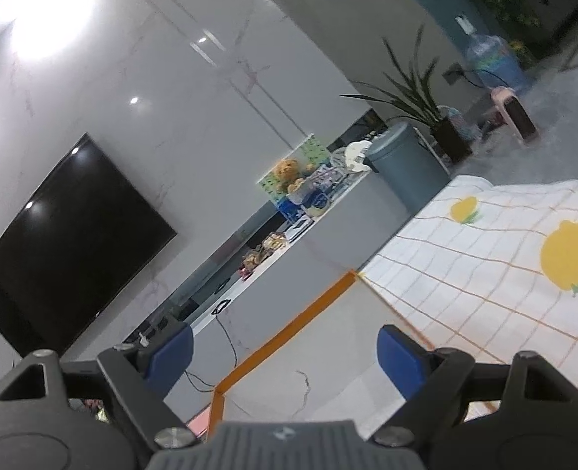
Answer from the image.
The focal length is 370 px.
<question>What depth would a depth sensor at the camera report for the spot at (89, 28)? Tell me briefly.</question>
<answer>The depth of the spot at (89, 28) is 5.3 ft.</answer>
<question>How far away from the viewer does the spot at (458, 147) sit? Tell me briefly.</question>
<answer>The spot at (458, 147) has a depth from the camera of 5.7 ft.</answer>
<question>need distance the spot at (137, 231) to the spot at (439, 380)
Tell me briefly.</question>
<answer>As the crow flies, the spot at (137, 231) to the spot at (439, 380) is 5.9 ft.</answer>
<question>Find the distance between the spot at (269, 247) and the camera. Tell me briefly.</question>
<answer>The z-distance from the camera to the spot at (269, 247) is 5.9 ft.</answer>
